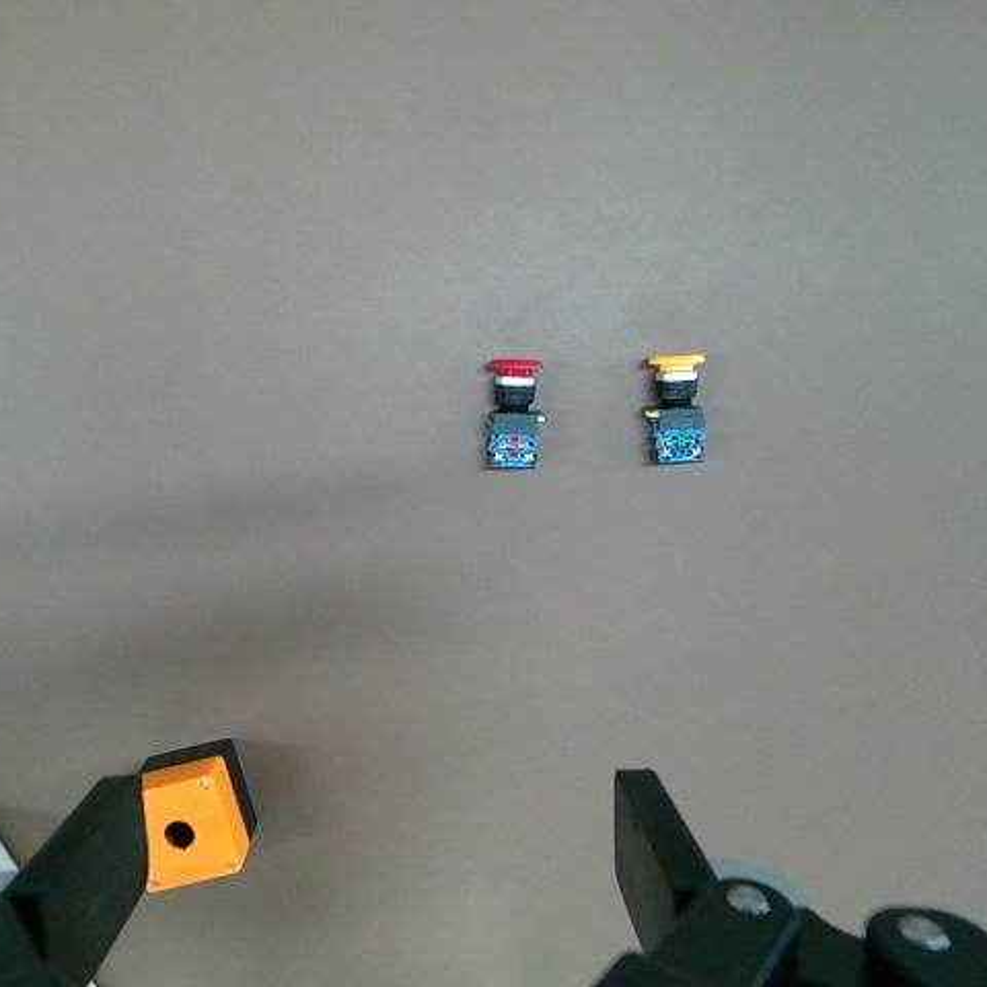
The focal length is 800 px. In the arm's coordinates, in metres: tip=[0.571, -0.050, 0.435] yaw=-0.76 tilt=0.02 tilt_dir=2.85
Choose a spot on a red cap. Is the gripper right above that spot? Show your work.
Red cap: at (506, 364)
Spot straight below the gripper: (422, 503)
Offset right in the image ~ 0.061 m
Offset up in the image ~ 0.101 m
Image right, in the arm's axes = (cos(yaw), sin(yaw)) = (cos(-0.76), sin(-0.76)) = (0.725, -0.689)
Image up, in the arm's axes = (-sin(yaw), cos(yaw)) = (0.689, 0.725)
Move = offset right * image right + offset up * image up = 0.061 * (0.725, -0.689) + 0.101 * (0.689, 0.725) = (0.114, 0.031) m
New position = tip + move = (0.571, -0.050) + (0.114, 0.031) = (0.685, -0.019) m
Distance to move = sqrt(0.114**2 + 0.031**2) = 0.118 m
Lined up (within 0.02 m)? 0.118 >= 0.02, so no
